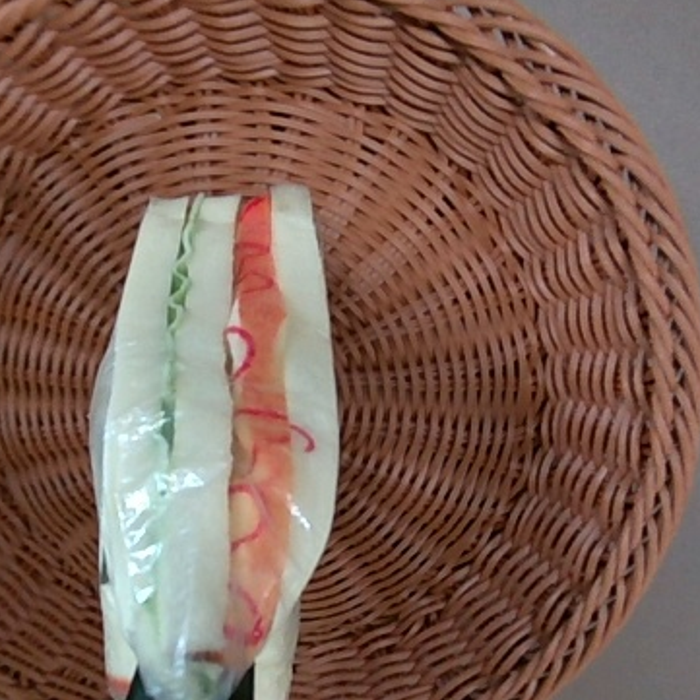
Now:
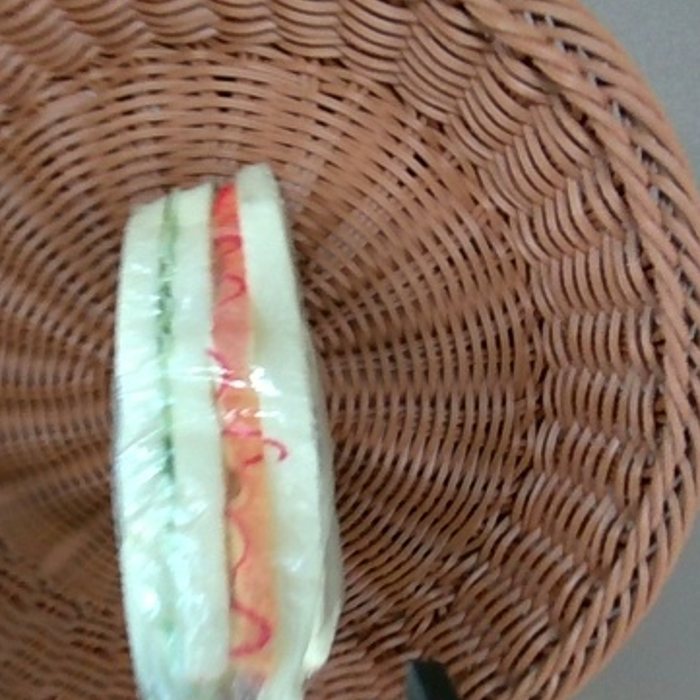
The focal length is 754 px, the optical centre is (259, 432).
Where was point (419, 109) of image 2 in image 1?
[451, 157]
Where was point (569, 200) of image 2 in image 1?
[578, 250]
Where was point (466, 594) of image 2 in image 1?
[456, 602]
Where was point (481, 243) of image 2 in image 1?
[497, 281]
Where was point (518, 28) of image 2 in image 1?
[546, 97]
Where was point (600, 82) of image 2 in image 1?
[613, 150]
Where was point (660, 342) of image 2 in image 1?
[650, 382]
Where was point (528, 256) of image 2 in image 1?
[538, 297]
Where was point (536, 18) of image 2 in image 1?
[562, 90]
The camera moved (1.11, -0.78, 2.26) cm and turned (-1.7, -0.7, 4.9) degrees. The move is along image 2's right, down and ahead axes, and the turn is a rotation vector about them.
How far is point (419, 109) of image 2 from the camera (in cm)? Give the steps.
In image 1: (451, 157)
Lens distortion: small
Without the rotation = (451, 157) rotated by (1.7, 0.7, -4.9) degrees = (438, 114)
Shift in x = 438 - 419 = 19 px
Pixels from centre = 438 - 259 = 179 px
Depth = (focal length * move right - pixels from centre * move ahead) / shift = (754 * 1.11 - 179 * 2.26) / 19 = (836.94 - 404.54) / 19 = 432.4 / 19 = 22.8 cm
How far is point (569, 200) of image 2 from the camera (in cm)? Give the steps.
In image 1: (578, 250)
Lens distortion: small
Without the rotation = (578, 250) rotated by (1.7, 0.7, -4.9) degrees = (574, 198)
Shift in x = 574 - 569 = 5 px, too small to triangulate
Estimated depth ≈ 20.9 cm
